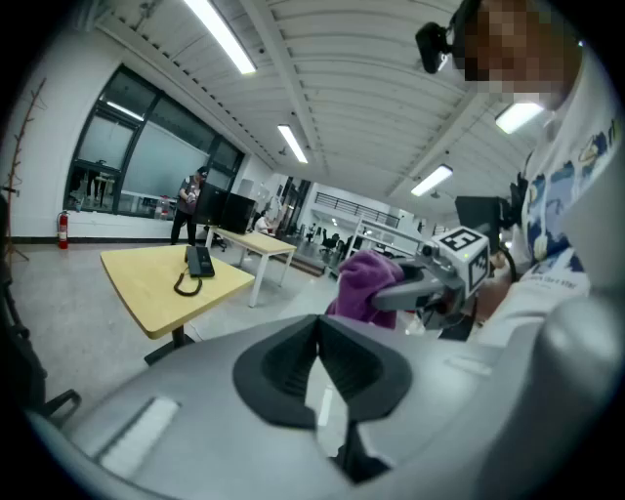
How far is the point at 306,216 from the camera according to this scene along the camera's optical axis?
17.159ft

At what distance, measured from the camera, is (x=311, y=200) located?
5.145m

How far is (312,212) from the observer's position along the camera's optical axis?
521.8 centimetres

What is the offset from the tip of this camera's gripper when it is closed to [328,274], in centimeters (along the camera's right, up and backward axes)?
(40.3, -71.1, -382.2)

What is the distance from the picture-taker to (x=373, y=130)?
1666mm

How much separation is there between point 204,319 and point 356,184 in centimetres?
416.0

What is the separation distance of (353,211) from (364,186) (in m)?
1.292

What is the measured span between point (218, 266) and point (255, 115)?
2.902 meters

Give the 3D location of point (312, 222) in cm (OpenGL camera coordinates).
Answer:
(-1.7, 89.3, -527.1)

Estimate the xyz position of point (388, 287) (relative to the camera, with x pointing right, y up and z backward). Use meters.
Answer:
(0.095, -0.052, -0.172)

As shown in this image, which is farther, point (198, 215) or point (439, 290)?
point (198, 215)

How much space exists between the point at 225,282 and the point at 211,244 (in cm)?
296.7

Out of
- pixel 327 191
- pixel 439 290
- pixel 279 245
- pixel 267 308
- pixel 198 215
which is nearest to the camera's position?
pixel 439 290

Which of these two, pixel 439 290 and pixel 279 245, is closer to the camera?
pixel 439 290

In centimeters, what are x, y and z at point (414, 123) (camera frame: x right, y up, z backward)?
(120.1, 146.8, -123.3)

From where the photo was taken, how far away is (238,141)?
2.712 m

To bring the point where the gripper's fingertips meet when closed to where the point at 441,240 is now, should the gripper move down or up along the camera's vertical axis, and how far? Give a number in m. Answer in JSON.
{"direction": "up", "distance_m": 0.063}

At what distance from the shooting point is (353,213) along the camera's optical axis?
489.1cm

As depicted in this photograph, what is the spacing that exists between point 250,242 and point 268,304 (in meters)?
0.785

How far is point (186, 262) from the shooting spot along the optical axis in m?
0.599

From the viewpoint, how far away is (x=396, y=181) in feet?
8.952

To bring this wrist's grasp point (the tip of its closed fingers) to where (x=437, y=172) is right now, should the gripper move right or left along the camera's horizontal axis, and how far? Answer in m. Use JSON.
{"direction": "right", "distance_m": 1.604}

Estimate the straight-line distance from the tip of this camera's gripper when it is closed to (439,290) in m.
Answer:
0.160

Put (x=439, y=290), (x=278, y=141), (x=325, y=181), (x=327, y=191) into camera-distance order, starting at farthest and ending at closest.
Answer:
(x=327, y=191) > (x=325, y=181) > (x=278, y=141) > (x=439, y=290)

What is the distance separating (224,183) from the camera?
3170 mm

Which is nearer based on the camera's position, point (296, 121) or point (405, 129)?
point (405, 129)

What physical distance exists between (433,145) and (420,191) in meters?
0.979
